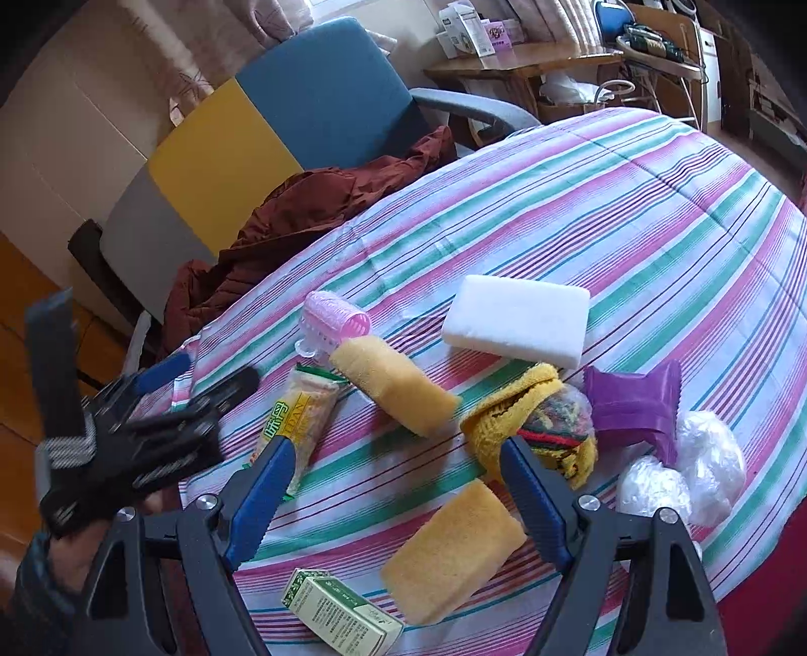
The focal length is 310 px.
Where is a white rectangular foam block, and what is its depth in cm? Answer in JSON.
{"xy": [516, 319], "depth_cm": 19.4}
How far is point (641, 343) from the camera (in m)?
0.163
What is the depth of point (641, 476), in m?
0.104
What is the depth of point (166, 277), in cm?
82.5
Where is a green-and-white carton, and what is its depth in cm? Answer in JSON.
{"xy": [343, 613], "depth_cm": 12.9}
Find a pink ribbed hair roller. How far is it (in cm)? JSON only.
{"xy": [334, 324], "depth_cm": 25.2}
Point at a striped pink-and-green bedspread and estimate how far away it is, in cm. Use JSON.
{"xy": [630, 202], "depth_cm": 21.3}
